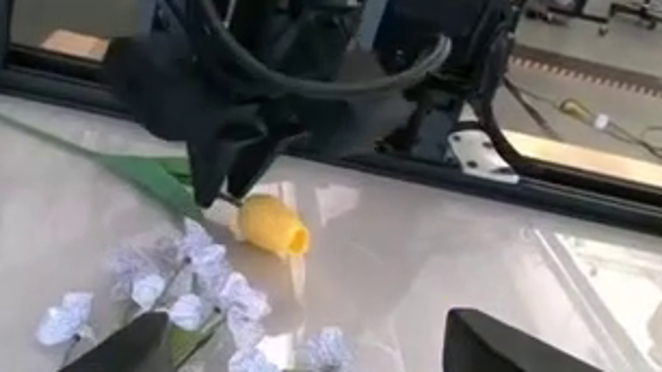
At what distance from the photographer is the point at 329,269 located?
0.45 m

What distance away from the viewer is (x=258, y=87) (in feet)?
1.10

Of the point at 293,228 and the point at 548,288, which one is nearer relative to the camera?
the point at 293,228

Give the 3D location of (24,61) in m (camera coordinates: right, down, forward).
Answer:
(-0.258, -0.105, 0.570)

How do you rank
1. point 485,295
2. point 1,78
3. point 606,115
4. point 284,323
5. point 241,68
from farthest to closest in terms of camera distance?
point 606,115
point 1,78
point 485,295
point 284,323
point 241,68

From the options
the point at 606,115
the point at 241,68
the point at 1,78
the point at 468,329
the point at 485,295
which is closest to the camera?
the point at 468,329

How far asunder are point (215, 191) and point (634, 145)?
3.73 m

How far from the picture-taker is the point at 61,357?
0.31 metres

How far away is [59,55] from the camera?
59.6 cm

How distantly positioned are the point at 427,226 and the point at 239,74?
25.2 cm

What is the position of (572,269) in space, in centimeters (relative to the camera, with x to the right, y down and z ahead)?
(17.5, 6.3, 54.4)

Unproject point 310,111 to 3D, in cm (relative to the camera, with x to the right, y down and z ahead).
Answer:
(-1.1, -3.6, 35.3)

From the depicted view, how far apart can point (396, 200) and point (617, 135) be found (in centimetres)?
360.8

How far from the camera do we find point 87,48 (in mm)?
674

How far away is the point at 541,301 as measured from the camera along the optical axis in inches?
19.27

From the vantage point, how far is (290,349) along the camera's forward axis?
369 mm

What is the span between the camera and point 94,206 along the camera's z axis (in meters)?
0.43

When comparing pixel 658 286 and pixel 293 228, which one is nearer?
pixel 293 228

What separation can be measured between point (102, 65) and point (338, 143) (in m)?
0.12

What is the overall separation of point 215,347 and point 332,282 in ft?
0.36

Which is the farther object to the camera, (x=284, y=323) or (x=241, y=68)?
(x=284, y=323)

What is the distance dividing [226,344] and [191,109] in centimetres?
11.9

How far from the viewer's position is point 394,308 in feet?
1.41
